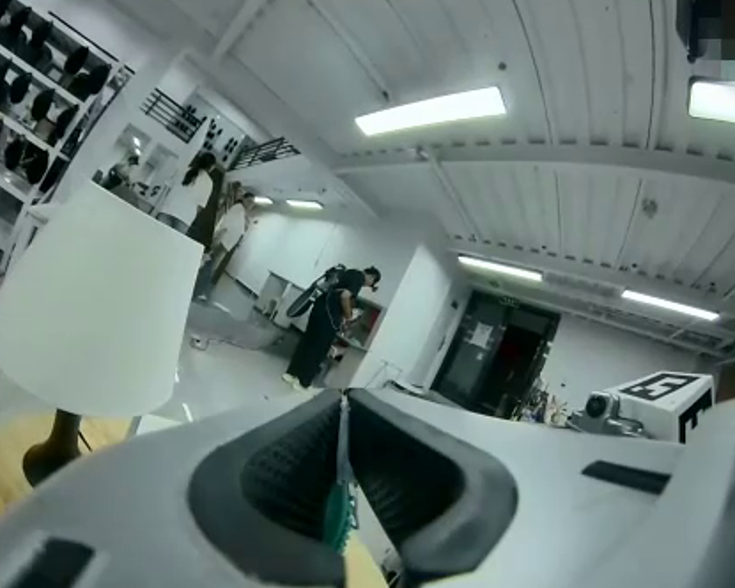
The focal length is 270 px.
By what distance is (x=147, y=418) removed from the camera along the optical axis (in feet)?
1.305

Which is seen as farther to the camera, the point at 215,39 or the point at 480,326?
the point at 480,326

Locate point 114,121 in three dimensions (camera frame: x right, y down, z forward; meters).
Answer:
(-2.366, -1.559, 1.555)

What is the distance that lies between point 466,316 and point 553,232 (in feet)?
9.600

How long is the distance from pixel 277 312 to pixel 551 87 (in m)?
4.593

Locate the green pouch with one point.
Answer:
(335, 509)

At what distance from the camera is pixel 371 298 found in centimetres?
398.5

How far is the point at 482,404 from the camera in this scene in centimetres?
499.1

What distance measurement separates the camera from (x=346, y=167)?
3.262m

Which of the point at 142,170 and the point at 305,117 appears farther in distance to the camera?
the point at 142,170

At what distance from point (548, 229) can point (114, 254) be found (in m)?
3.746

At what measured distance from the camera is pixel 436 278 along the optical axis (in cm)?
447.3

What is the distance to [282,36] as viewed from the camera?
5.579 feet

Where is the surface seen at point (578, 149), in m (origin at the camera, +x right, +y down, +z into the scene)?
(1.649, -1.045, 1.606)

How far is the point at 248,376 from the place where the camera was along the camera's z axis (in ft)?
8.489

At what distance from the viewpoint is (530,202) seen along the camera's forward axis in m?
2.643

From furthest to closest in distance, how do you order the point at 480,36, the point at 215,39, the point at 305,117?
the point at 305,117 → the point at 215,39 → the point at 480,36

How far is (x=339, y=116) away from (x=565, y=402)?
5768mm
